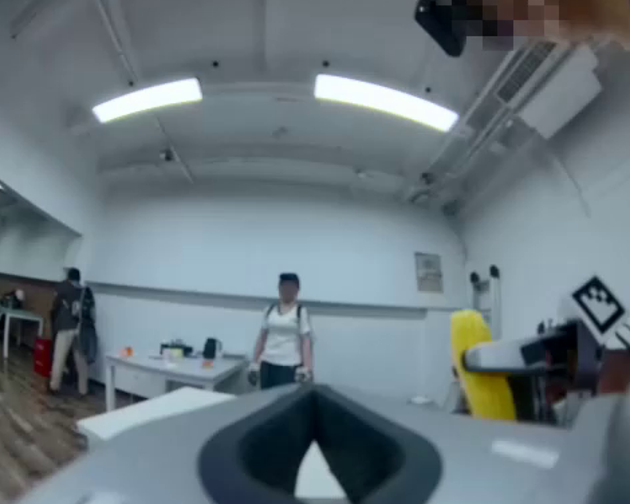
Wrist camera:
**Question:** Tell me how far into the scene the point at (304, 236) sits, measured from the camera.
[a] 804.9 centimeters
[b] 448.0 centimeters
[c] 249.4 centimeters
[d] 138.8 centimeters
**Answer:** c

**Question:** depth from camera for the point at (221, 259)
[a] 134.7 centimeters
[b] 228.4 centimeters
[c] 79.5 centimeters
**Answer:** b

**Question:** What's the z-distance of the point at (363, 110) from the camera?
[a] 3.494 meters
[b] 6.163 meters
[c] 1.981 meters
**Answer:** c

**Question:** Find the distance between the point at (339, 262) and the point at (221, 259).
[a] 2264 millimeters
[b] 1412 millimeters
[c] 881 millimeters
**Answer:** b

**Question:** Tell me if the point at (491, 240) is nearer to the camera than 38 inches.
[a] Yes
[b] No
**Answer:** b

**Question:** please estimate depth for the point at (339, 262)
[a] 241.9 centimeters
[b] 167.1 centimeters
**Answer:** a

